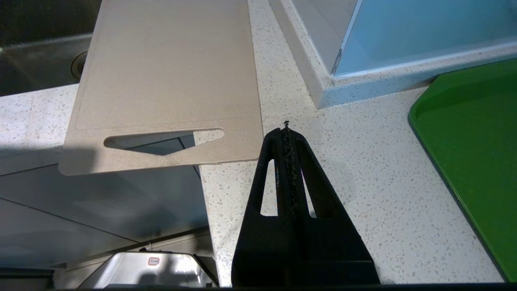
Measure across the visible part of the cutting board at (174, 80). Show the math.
Physical size ≈ 25.1 cm
Edges: (78, 88), (255, 74)
Apparent size = √((255 − 78)² + (88 − 74)²) = 178 px
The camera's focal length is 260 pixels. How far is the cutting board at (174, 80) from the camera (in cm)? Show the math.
Depth = focal length × physical size / apparent size = 260 × 25.1 / 178 = 36.7 cm
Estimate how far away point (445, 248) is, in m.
0.285
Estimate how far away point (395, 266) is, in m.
0.272
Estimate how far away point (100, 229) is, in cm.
66.9
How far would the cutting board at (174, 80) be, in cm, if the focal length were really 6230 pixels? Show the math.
Depth = focal length × physical size / apparent size = 6230 × 25.1 / 178 = 878.5 cm
